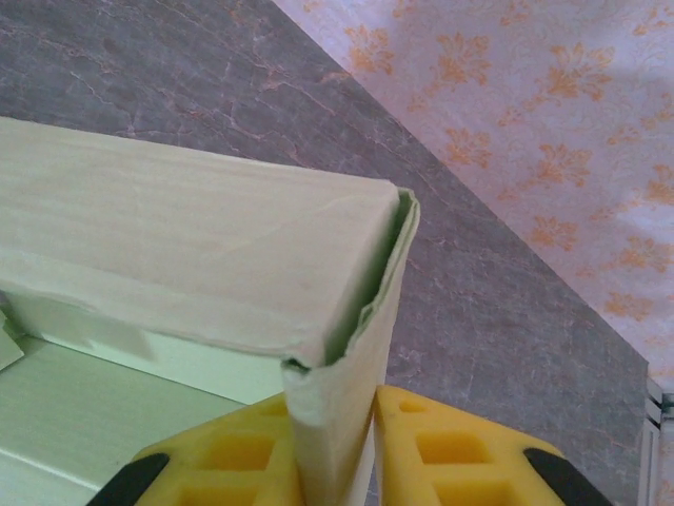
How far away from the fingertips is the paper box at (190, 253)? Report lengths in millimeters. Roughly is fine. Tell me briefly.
49 mm from the fingertips.

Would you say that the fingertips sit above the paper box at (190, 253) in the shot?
No.

